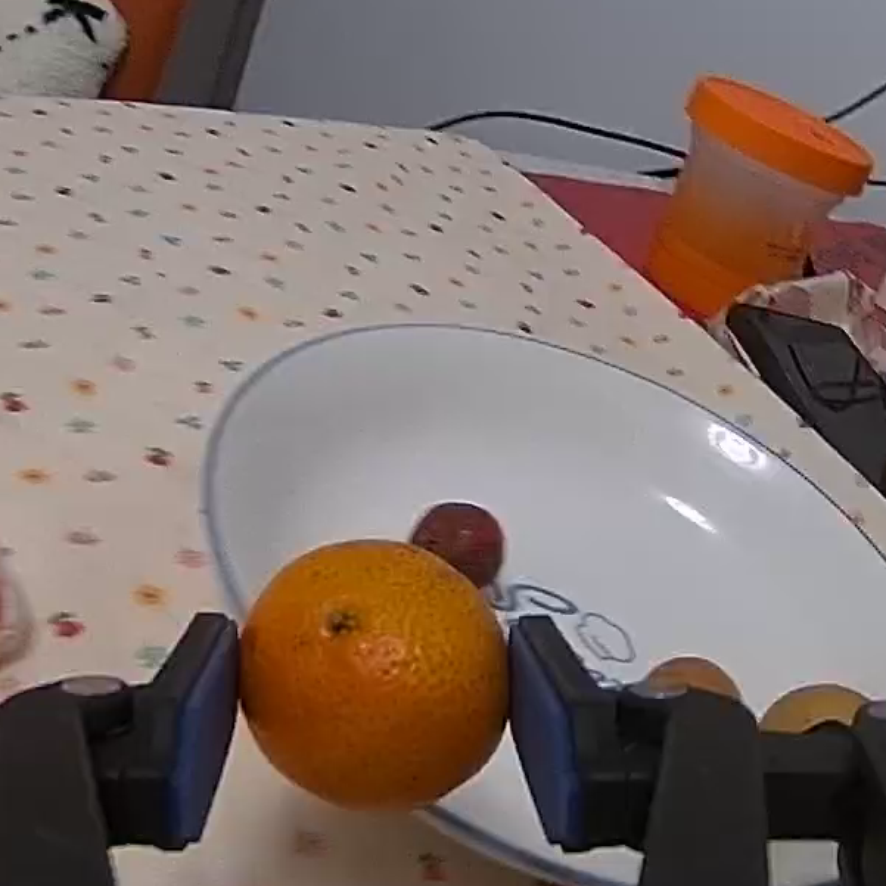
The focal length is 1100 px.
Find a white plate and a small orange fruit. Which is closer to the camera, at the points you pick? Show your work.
White plate: pixel (655, 529), depth ≈ 33.2 cm
Small orange fruit: pixel (376, 696), depth ≈ 13.2 cm
Depths: 13.2 < 33.2
Closer to the camera: small orange fruit
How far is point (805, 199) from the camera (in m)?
0.509
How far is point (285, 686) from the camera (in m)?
0.137
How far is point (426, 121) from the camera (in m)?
1.495
